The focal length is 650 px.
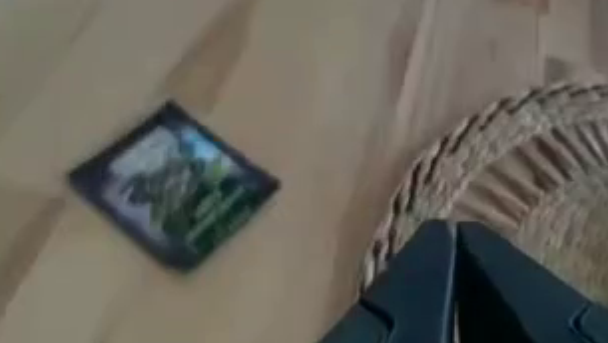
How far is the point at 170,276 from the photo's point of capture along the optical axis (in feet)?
0.964

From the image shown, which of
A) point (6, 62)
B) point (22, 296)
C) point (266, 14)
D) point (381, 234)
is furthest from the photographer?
point (266, 14)

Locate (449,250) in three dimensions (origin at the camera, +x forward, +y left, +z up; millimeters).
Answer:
(91, -21, -11)

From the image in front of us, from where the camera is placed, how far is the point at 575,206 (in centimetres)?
34.0

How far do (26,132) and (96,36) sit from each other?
68 millimetres

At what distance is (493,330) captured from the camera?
7.8cm

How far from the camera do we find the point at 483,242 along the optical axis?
9.3cm

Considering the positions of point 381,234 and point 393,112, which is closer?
point 381,234

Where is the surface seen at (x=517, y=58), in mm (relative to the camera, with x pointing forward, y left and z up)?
(403, -138, 73)

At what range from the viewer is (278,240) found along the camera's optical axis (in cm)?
31.0

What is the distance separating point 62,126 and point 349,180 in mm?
140

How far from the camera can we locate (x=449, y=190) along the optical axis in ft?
1.097

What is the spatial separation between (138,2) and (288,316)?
0.659 feet

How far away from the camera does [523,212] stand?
1.094ft

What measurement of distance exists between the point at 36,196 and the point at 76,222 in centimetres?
2.2

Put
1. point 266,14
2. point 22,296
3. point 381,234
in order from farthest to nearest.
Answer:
point 266,14, point 381,234, point 22,296

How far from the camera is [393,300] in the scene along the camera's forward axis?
7.5 cm

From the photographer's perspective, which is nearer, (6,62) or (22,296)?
(22,296)

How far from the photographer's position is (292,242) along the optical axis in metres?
0.311

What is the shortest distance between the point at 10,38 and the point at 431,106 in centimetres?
22.5

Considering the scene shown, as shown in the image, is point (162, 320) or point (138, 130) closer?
point (162, 320)

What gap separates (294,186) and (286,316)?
0.067m

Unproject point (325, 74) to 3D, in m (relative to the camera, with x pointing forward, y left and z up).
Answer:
(0.371, -0.014, 0.055)
